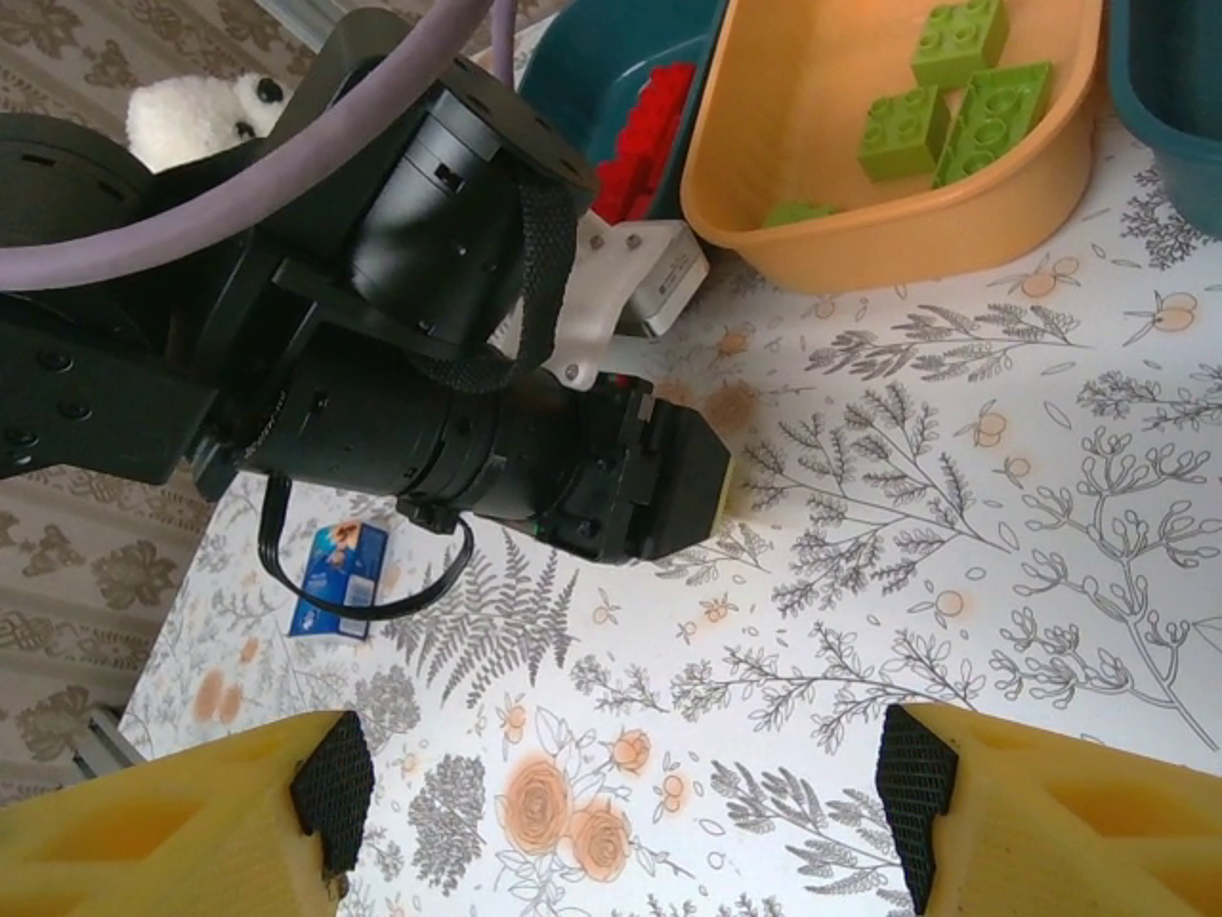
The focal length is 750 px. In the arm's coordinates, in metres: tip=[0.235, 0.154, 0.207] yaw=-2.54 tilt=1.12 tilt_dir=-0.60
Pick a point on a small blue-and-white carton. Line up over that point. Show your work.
Small blue-and-white carton: at (344, 579)
Going straight down, the gripper lands at: (1015, 837)
Offset right in the picture ≈ -0.340 m
Offset up in the picture ≈ 0.167 m
Picture right, in the arm's axes = (cos(yaw), sin(yaw)) = (cos(-2.54), sin(-2.54)) = (-0.824, -0.566)
Picture up, in the arm's axes = (-sin(yaw), cos(yaw)) = (0.566, -0.824)
Move = offset right · picture right + offset up · picture up = -0.340 · (-0.824, -0.566) + 0.167 · (0.566, -0.824) = (0.375, 0.055) m
Target = tip + move = (0.235, 0.154) + (0.375, 0.055) = (0.610, 0.209) m
Distance to move = √(0.375² + 0.055²) = 0.379 m
Already lined up (within 0.02 m)? 0.379 ≥ 0.02, so no
